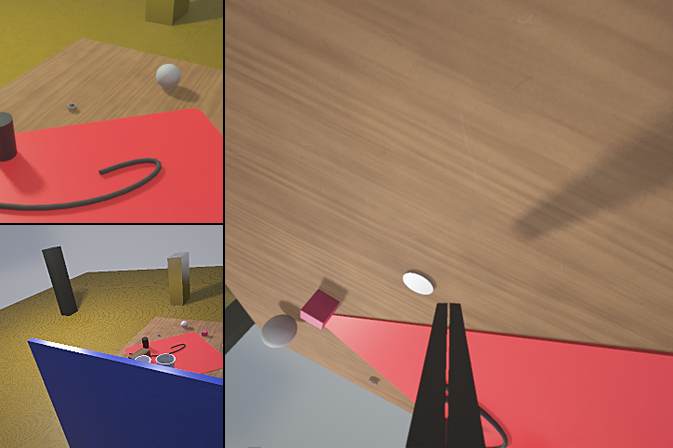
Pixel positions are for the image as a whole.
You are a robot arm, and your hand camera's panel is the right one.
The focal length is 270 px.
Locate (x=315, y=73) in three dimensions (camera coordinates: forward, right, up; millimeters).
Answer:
(100, -50, 57)

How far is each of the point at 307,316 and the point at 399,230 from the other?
0.16 meters

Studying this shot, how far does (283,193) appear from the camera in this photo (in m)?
0.16

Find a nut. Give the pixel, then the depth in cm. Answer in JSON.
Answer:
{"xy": [374, 380], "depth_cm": 41.6}

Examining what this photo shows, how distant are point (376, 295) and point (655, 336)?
0.18m

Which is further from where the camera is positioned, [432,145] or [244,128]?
[244,128]

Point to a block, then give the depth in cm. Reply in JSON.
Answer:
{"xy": [318, 309], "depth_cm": 24.1}

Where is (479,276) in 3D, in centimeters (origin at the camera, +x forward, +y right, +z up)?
(14.7, 1.7, -2.9)

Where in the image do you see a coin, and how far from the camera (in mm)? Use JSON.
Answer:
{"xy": [418, 282], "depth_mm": 171}

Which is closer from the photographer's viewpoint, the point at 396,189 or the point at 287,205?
the point at 396,189

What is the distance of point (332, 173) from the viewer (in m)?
0.13

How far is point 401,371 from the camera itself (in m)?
0.33

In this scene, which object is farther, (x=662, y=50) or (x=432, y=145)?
(x=432, y=145)

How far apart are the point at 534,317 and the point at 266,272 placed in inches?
10.47

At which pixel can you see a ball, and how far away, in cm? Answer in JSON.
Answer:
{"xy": [279, 330], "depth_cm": 32.8}

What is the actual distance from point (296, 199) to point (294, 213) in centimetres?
1.7

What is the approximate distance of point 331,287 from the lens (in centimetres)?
23.7

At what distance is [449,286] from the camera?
0.540ft

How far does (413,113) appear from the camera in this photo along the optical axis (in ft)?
0.32

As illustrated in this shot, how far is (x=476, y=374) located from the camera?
24.3cm

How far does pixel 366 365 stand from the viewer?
38.7 cm
